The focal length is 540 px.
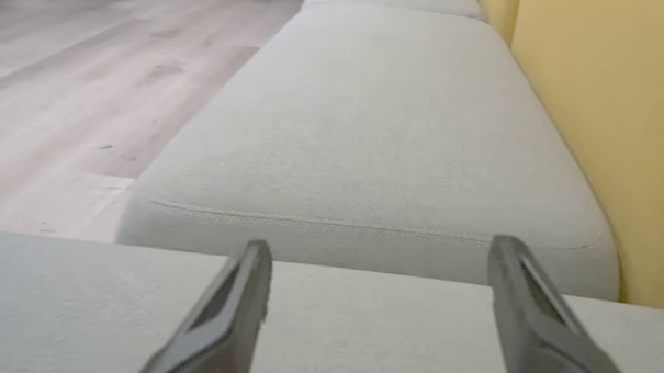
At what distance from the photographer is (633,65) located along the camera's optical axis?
0.64m

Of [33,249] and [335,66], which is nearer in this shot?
[33,249]

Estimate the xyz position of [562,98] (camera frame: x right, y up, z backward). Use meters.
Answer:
(0.394, 0.151, -0.904)

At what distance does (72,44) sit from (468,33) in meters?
1.68

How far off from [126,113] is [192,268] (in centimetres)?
133.0

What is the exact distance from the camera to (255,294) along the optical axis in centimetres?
9.4

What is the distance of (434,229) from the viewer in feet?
1.81

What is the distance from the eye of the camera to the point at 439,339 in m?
0.35

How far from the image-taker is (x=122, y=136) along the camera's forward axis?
4.923 feet

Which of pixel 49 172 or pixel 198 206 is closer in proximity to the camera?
pixel 198 206

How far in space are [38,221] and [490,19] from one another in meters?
1.34

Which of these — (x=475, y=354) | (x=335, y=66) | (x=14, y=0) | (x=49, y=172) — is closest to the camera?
(x=475, y=354)

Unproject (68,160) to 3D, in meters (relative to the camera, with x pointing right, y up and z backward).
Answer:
(-0.642, 0.062, -1.371)

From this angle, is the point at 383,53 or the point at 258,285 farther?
the point at 383,53

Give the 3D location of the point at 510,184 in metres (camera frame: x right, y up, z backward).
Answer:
(0.205, 0.002, -0.607)

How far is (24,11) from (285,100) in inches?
96.89

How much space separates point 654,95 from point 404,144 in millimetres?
286

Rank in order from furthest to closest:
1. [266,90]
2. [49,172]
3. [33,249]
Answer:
[49,172]
[266,90]
[33,249]

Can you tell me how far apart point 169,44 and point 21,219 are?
135.3cm

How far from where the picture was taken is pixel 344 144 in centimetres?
65.5

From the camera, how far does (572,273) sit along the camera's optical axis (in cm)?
54.2

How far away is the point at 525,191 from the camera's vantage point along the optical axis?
23.59 inches

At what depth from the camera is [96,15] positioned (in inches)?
104.41
